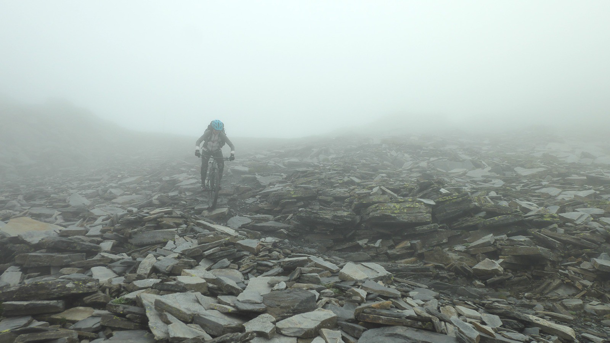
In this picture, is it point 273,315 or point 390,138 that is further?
point 390,138

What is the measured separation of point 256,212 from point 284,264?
5537mm

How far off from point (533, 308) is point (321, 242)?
5314 millimetres

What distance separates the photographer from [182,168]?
20.8 m

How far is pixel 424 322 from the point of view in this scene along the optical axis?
4.08 metres

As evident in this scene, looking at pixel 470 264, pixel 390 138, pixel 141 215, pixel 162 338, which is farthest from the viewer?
pixel 390 138

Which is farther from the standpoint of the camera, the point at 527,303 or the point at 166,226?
the point at 166,226

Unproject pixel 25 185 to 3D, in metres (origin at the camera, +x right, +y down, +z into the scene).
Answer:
(-18.29, 0.89, 18.53)

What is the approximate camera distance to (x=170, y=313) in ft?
12.8

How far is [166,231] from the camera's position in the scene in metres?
7.91

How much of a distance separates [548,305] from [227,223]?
8916 mm

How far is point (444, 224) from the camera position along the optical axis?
8742 mm

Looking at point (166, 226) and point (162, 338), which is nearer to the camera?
point (162, 338)

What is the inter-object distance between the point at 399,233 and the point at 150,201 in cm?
1009

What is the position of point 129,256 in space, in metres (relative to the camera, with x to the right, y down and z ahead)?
(-4.16, 2.02, 6.70)

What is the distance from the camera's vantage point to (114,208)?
39.7 feet

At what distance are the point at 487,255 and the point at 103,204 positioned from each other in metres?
15.0

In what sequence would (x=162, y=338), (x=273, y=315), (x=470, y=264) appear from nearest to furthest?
(x=162, y=338) < (x=273, y=315) < (x=470, y=264)

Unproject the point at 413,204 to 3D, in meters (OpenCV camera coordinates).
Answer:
(3.54, 1.08, 9.25)

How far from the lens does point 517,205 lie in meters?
9.78

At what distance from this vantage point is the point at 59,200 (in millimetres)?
13711

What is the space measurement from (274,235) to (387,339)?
20.0 ft

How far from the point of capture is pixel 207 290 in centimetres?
490
